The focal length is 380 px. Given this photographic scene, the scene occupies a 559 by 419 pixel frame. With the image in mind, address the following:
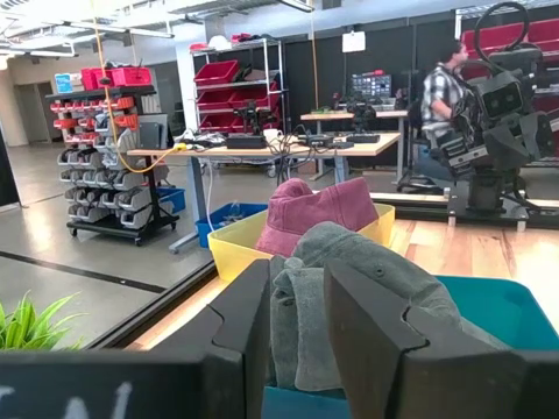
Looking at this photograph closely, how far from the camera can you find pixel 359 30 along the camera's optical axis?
4680mm

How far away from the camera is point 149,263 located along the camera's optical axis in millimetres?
2822

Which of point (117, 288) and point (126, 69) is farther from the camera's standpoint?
point (126, 69)

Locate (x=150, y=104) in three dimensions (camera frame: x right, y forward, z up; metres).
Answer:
(-1.083, 3.122, 0.883)

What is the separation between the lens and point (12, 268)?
2858 mm

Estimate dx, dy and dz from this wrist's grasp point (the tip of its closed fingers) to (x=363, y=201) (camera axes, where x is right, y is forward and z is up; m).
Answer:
(0.109, 0.410, 0.030)

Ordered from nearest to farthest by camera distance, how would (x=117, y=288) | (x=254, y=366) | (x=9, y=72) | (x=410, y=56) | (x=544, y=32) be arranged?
1. (x=254, y=366)
2. (x=117, y=288)
3. (x=544, y=32)
4. (x=410, y=56)
5. (x=9, y=72)

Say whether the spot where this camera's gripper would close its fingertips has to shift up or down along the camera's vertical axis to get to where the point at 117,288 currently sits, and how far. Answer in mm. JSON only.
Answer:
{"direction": "down", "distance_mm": 509}

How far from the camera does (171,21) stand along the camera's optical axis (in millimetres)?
5342

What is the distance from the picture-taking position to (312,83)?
502.0 cm

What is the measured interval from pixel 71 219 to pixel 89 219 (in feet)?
0.648

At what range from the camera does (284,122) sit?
5.222m

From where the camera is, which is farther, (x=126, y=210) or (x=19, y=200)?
(x=19, y=200)

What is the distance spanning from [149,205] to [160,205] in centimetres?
12.4

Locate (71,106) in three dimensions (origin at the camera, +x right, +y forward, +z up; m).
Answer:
(-1.776, 3.133, 0.879)

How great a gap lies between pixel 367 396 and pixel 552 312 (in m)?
0.465

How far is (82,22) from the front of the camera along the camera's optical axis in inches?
195.62

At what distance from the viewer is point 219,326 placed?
66 mm

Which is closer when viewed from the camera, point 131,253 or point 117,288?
point 117,288

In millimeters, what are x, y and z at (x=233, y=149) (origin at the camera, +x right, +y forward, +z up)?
(-310, 2506, 398)

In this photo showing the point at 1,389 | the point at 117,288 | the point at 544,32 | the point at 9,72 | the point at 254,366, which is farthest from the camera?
the point at 9,72

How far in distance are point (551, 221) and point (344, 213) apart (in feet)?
1.348

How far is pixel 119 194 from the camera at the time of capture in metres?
3.140

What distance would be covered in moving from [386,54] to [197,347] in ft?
16.606

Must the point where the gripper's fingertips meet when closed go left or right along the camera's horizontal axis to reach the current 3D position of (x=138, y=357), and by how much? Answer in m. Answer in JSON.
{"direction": "left", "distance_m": 0.019}

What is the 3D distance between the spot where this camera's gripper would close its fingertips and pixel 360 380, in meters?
0.036

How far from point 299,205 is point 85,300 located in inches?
90.24
